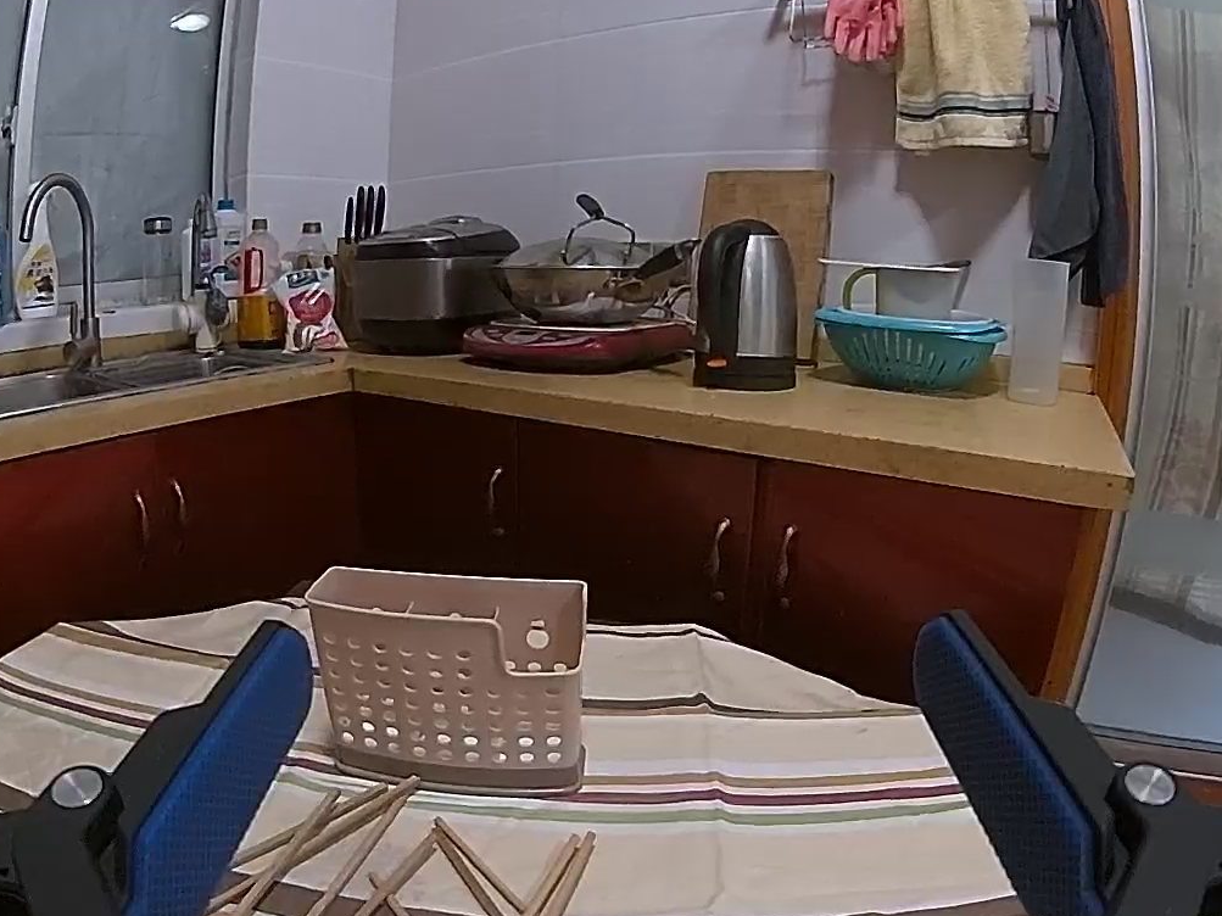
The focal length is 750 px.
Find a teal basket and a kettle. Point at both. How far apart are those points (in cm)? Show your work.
Teal basket: pixel (888, 352), depth ≈ 101.3 cm
Kettle: pixel (746, 292), depth ≈ 97.6 cm
Gap in the image plane ≈ 22.8 cm
Depth gap = 101.3 − 97.6 = 3.7 cm
Straight-line distance = √(gap in the image plane² + depth gap²) = √(22.8² + 3.7²) = 23.1 cm
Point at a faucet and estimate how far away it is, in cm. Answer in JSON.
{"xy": [83, 352], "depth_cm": 112.3}
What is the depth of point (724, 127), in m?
1.37
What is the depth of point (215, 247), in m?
1.39
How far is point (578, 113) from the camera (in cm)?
154.3
